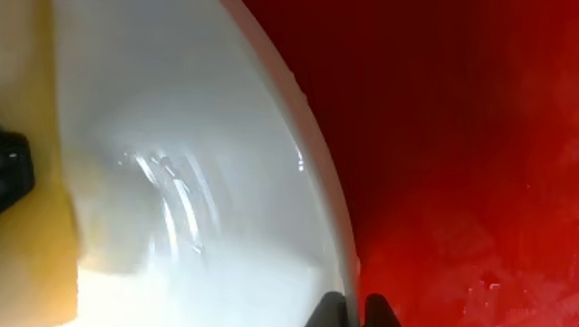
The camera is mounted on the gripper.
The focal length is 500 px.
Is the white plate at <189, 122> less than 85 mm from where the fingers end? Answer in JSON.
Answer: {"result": true}
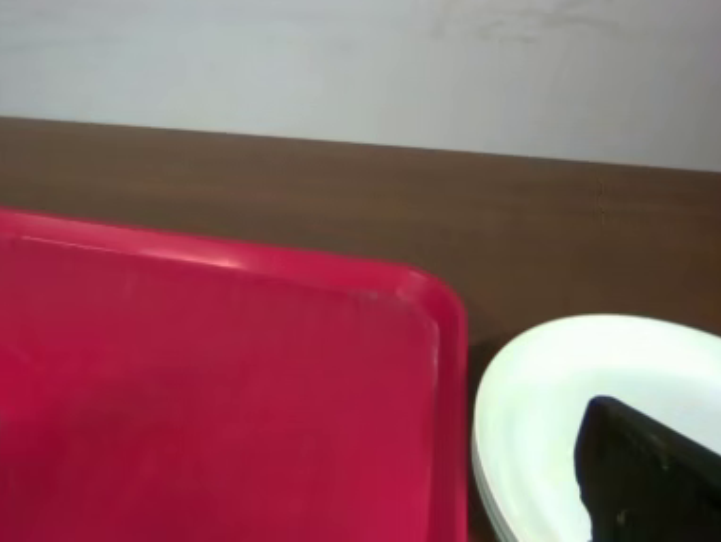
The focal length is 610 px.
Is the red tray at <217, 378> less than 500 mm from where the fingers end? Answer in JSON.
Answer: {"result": true}
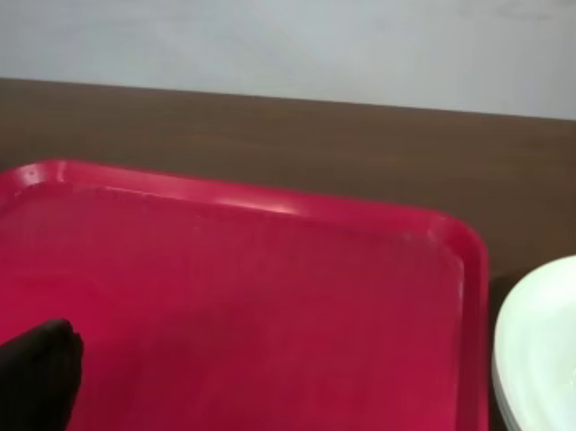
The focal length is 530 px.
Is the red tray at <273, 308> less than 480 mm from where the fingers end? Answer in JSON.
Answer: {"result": true}
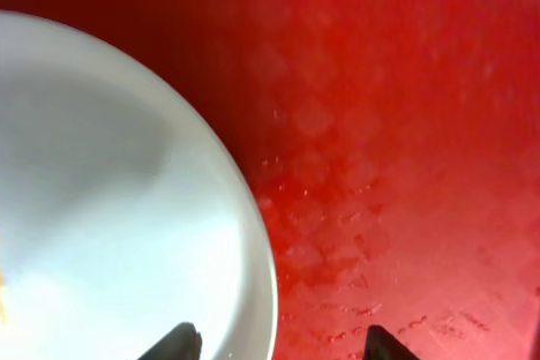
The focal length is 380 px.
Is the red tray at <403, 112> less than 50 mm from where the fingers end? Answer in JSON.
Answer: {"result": false}
